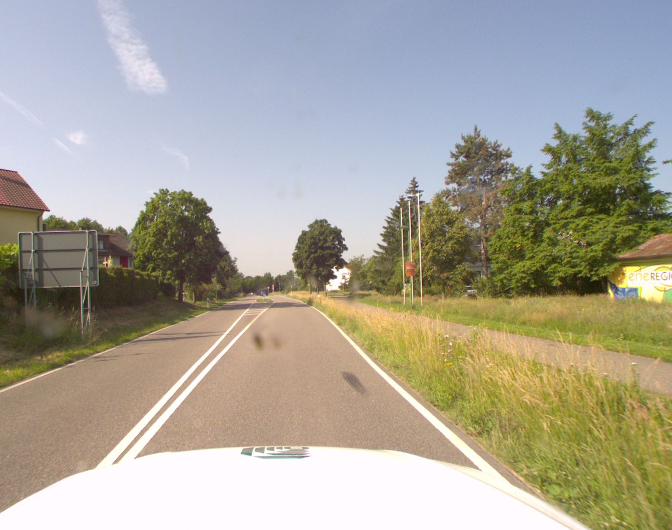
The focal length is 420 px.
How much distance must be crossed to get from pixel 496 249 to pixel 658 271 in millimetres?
8686

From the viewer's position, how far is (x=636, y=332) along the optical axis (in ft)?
36.0

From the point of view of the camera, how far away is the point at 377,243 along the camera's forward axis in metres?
66.1

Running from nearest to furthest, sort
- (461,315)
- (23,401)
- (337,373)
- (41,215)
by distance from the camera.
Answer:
(23,401)
(337,373)
(461,315)
(41,215)

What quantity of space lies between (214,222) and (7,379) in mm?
32852

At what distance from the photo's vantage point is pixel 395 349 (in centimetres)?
893

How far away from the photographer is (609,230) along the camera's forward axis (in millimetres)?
26749

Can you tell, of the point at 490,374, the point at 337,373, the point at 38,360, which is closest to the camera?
the point at 490,374

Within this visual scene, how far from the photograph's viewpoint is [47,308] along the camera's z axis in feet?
47.5

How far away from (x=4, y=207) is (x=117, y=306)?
12.9 metres

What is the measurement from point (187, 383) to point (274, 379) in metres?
1.44

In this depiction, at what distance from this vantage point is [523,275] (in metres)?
28.6

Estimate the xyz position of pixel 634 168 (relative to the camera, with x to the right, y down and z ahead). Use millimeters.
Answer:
(16381, -5237, 26872)

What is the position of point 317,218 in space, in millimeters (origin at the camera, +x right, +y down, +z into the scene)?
(-2874, -5818, 54493)

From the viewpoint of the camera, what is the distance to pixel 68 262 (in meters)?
12.1

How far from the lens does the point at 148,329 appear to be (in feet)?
53.2

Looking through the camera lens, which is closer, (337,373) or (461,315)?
(337,373)

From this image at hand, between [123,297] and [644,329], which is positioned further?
[123,297]

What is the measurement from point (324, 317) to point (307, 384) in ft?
54.4

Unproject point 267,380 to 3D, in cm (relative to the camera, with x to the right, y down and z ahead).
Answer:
(-120, 194, 691)

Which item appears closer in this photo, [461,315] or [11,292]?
[11,292]

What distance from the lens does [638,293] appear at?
74.2ft

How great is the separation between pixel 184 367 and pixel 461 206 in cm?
3927
